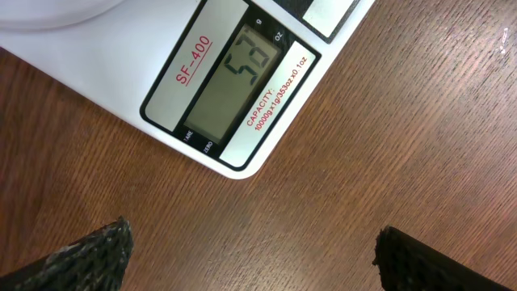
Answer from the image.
Does the scale seen at 203,69 appear on the left or right relative to the tool tip?
left
How far does the scale seen at 203,69 lie from the point of view of this shot? (in inches)
4.5
The display seen at 246,64: lateral and vertical shift needed to align the TCP? (in inches) Positive means right and down.
-0.2, -2.1
how far forward along the approach axis is the display seen at 246,64 relative to the finger tips
(in inches)
2.0
Determine, in the wrist camera frame, whether the TCP must shift up or down to point straight at the scale seen at 203,69.
up
